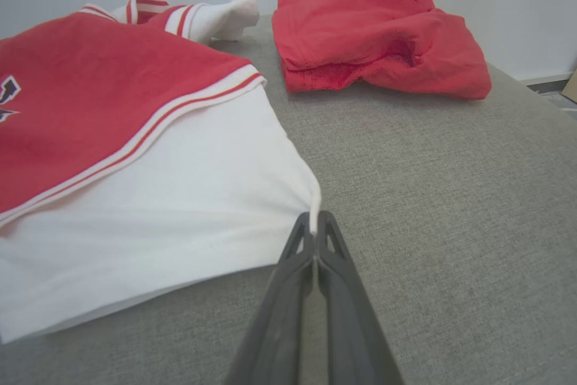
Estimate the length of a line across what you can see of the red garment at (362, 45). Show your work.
Real size ≈ 14.7 cm
Edges: (276, 42), (481, 50)
Size in pixels = √((481 − 276)² + (50 − 42)²) = 205 px
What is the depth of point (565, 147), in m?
0.173
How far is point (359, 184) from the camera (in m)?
0.147
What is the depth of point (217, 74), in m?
0.168
